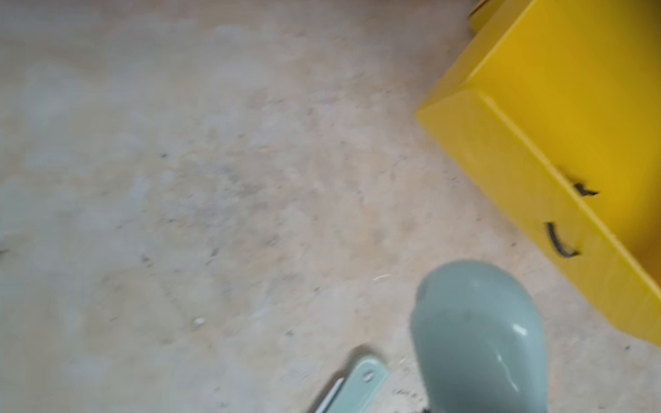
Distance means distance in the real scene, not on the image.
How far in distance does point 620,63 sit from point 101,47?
29.0 centimetres

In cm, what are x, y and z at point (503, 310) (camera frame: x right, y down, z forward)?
(2.8, 1.6, 7.1)

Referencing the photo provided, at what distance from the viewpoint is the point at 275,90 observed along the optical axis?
28.0 cm

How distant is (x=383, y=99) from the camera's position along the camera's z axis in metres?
0.294

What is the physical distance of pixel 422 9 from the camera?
0.300 meters

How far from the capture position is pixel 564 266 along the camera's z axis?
222 mm

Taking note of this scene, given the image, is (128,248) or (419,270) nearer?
(128,248)

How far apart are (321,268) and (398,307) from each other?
0.181 ft

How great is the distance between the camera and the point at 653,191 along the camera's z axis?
10.08 inches

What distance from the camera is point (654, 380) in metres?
0.346

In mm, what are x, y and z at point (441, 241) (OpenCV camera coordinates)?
(75, 23, 303)

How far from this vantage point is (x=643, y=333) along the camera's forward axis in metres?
0.216

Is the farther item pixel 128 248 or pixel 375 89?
pixel 375 89

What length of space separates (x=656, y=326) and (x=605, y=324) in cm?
15.1

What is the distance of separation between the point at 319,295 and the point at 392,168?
8.5 cm

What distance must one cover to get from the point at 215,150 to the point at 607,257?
210 mm

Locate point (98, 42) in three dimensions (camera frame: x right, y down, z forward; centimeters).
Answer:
(-10.7, -7.7, 26.3)

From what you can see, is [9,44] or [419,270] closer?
[9,44]

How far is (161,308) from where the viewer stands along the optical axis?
270mm

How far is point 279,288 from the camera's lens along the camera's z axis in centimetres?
28.2

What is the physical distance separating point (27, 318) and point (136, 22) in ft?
0.454
